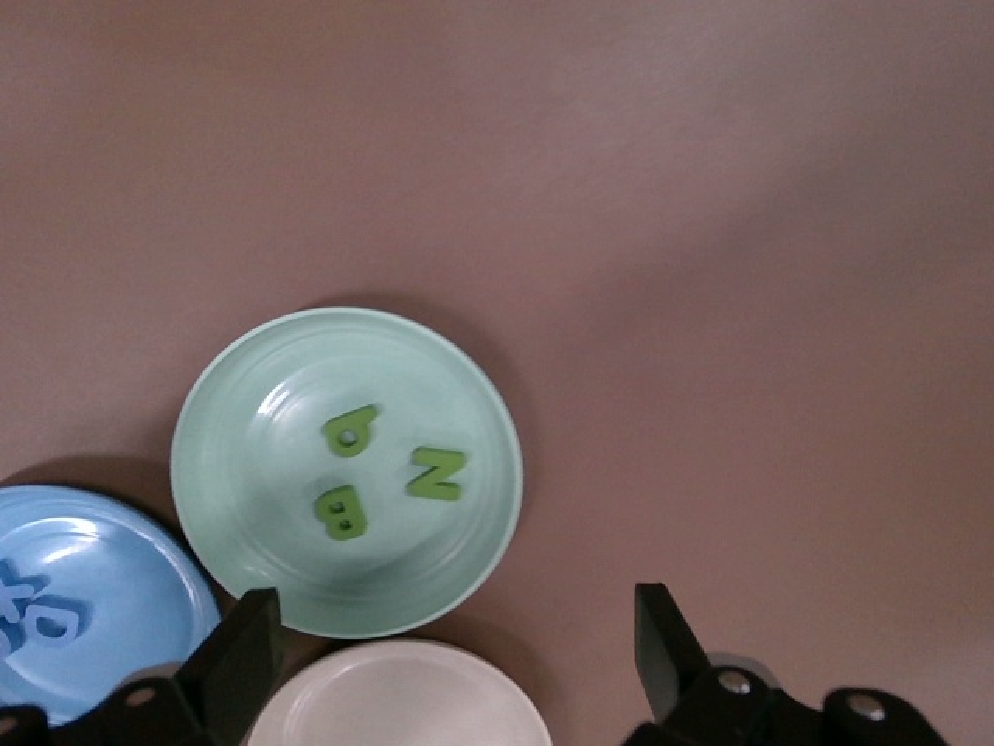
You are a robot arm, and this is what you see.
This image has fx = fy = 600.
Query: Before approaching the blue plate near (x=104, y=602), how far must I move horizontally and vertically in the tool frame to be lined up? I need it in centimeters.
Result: 23.4 centimeters to the left, 10.5 centimeters down.
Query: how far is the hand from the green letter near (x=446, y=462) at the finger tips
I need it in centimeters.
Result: 19.5 centimeters.
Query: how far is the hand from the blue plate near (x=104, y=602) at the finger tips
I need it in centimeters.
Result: 32.5 centimeters.
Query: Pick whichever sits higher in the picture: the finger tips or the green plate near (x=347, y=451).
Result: The green plate near (x=347, y=451).
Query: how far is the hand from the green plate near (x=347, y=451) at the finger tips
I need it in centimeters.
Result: 20.5 centimeters.
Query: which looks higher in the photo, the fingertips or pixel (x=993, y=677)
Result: The fingertips.
